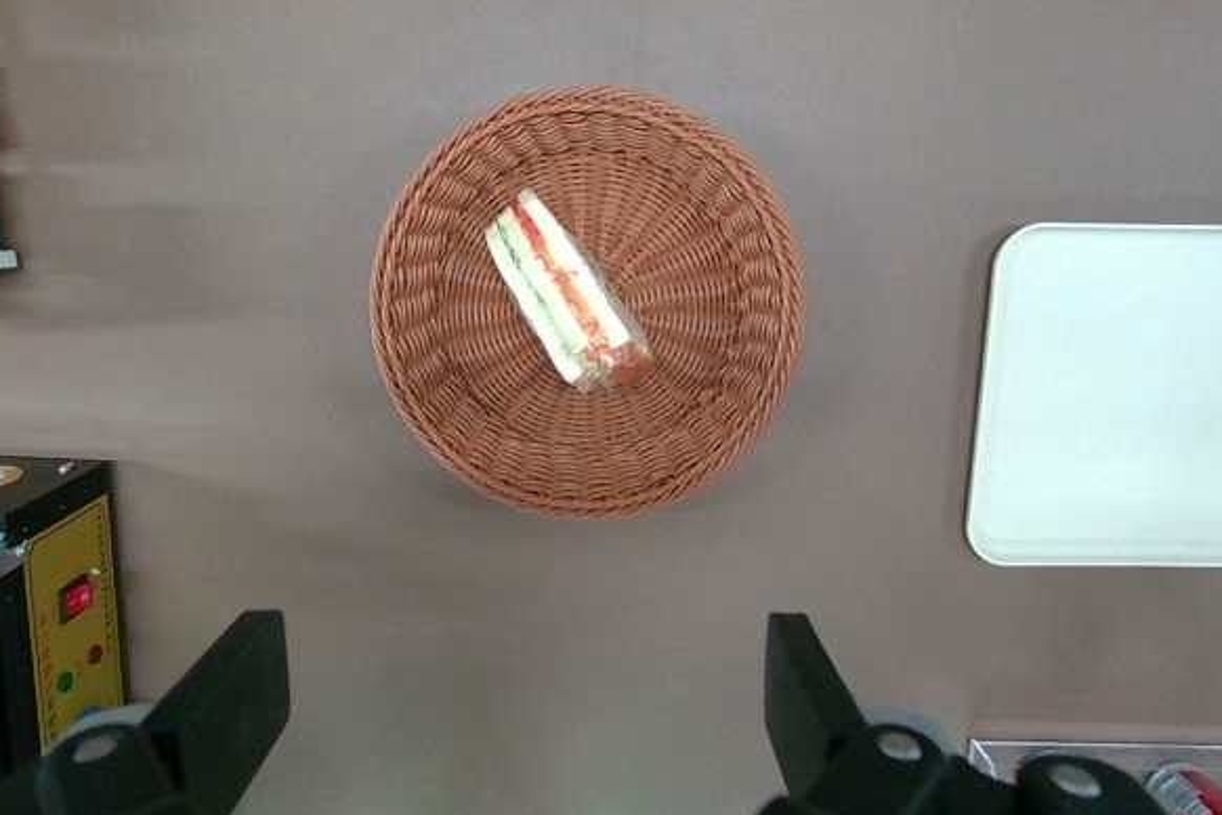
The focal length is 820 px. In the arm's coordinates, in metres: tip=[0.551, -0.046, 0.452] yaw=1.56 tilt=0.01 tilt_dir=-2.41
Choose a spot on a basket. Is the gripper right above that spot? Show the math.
Basket: pixel (444, 395)
Going straight down, the gripper lands at: (574, 367)
Error right in the image ≈ -0.097 m
Error up in the image ≈ -0.037 m
Image right, in the arm's axes = (cos(yaw), sin(yaw)) = (cos(1.56), sin(1.56)) = (0.011, 1.000)
Image up, in the arm's axes = (-sin(yaw), cos(yaw)) = (-1.000, 0.011)
Move = error right · image right + error up · image up = -0.097 · (0.011, 1.000) + (-0.037) · (-1.000, 0.011) = (0.036, -0.097) m
Target = tip + move = (0.551, -0.046) + (0.036, -0.097) = (0.587, -0.143) m
Distance to move = √(0.036² + (-0.097)²) = 0.103 m
Lined up (within 0.02 m)? 0.103 ≥ 0.02, so no
